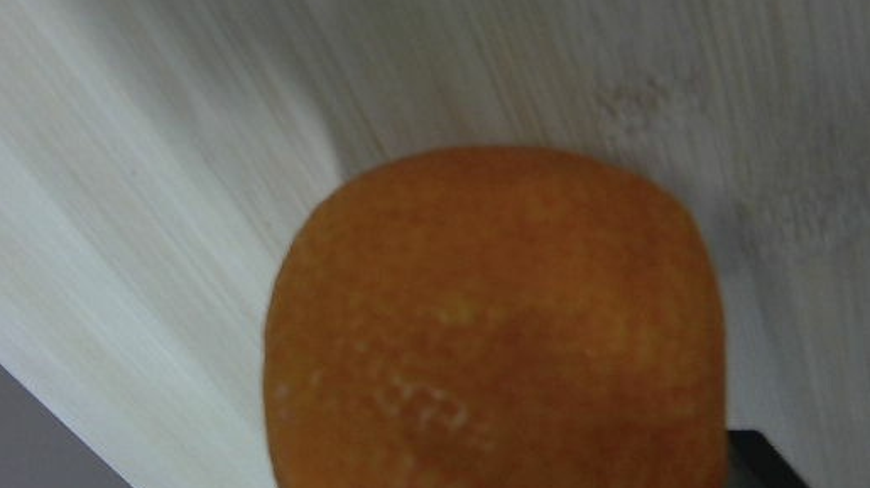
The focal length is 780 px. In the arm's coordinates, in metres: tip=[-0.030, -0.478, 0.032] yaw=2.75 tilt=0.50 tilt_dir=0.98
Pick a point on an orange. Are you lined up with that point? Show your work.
Orange: at (497, 352)
Going straight down, the gripper lands at: (501, 353)
Error right in the image ≈ 0.000 m
Error up in the image ≈ 0.050 m
Image right, in the arm's axes = (cos(yaw), sin(yaw)) = (cos(2.75), sin(2.75)) = (-0.924, 0.382)
Image up, in the arm's axes = (-sin(yaw), cos(yaw)) = (-0.382, -0.924)
Move = error right × image right + error up × image up = 0.000 × (-0.924, 0.382) + 0.050 × (-0.382, -0.924) = (-0.019, -0.046) m
New position = tip + move = (-0.030, -0.478) + (-0.019, -0.046) = (-0.049, -0.524) m
Distance to move = √((-0.019)² + (-0.046)²) = 0.050 m
Lined up (within 0.02 m)? 0.050 ≥ 0.02, so no
